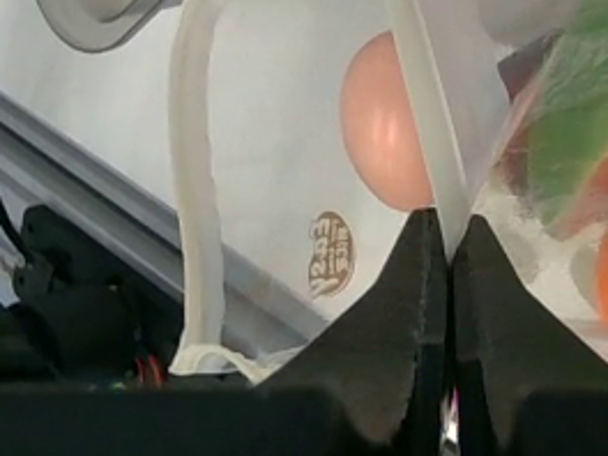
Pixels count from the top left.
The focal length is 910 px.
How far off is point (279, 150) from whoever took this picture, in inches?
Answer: roughly 19.1 in
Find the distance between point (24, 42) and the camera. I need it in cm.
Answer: roughly 61.5 cm
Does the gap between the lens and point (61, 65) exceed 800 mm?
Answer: no
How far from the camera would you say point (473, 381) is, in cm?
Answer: roughly 8.3 cm
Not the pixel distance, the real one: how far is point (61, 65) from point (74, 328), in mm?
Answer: roughly 168 mm
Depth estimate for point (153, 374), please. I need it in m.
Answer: roughly 0.575 m
